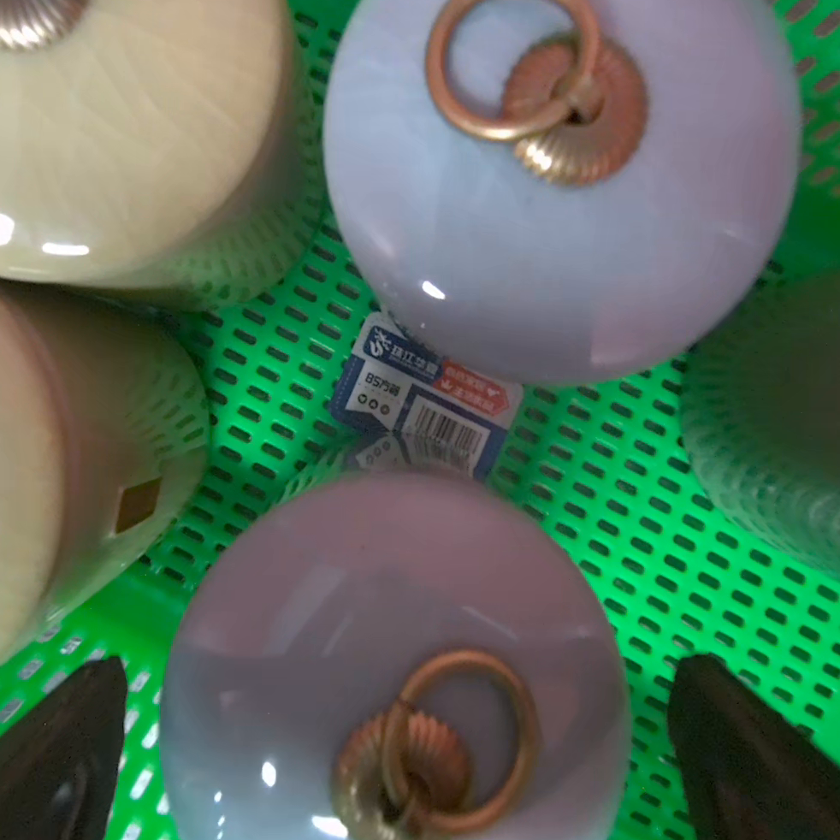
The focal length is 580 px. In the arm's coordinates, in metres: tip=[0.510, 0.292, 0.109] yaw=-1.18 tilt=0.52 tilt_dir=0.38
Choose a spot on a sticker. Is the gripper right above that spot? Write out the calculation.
Sticker: at (420, 396)
Spot straight below the gripper: (391, 695)
Offset right in the picture ≈ 0.010 m
Offset up in the picture ≈ 0.047 m
Picture right, in the arm's axes = (cos(yaw), sin(yaw)) = (cos(-1.18), sin(-1.18)) = (0.381, -0.925)
Picture up, in the arm's axes = (-sin(yaw), cos(yaw)) = (0.925, 0.381)
Move = offset right * picture right + offset up * picture up = 0.010 * (0.381, -0.925) + 0.047 * (0.925, 0.381) = (0.047, 0.009) m
Target = tip + move = (0.510, 0.292) + (0.047, 0.009) = (0.557, 0.301) m
Distance to move = sqrt(0.047^2 + 0.009^2) = 0.048 m
Lined up (within 0.02 m)? 0.048 >= 0.02, so no
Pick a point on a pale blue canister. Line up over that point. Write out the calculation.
Pale blue canister: at (335, 574)
Spot straight below the gripper: (391, 695)
Offset right in the picture ≈ -0.009 m
Offset up in the picture ≈ 0.020 m
Picture right, in the arm's axes = (cos(yaw), sin(yaw)) = (cos(-1.18), sin(-1.18)) = (0.381, -0.925)
Picture up, in the arm's axes = (-sin(yaw), cos(yaw)) = (0.925, 0.381)
Move = offset right * picture right + offset up * picture up = -0.009 * (0.381, -0.925) + 0.020 * (0.925, 0.381) = (0.015, 0.016) m
Target = tip + move = (0.510, 0.292) + (0.015, 0.016) = (0.525, 0.308) m
Distance to move = sqrt(0.015^2 + 0.016^2) = 0.022 m
Lined up before the move (within 0.02 m)? 0.022 >= 0.02, so no
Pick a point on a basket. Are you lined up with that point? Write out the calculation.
Basket: at (734, 574)
Spot straight below the gripper: (391, 695)
Offset right in the picture ≈ 0.109 m
Offset up in the picture ≈ -0.005 m (as if seen from straight overhead; perspective puts the point's pixel above the landing spot)
Picture right, in the arm's axes = (cos(yaw), sin(yaw)) = (cos(-1.18), sin(-1.18)) = (0.381, -0.925)
Picture up, in the arm's axes = (-sin(yaw), cos(yaw)) = (0.925, 0.381)
Move = offset right * picture right + offset up * picture up = 0.109 * (0.381, -0.925) + (-0.005) * (0.925, 0.381) = (0.037, -0.103) m
Target = tip + move = (0.510, 0.292) + (0.037, -0.103) = (0.547, 0.189) m
Distance to move = sqrt(0.037^2 + (-0.103)^2) = 0.109 m
Lined up (within 0.02 m)? 0.109 >= 0.02, so no
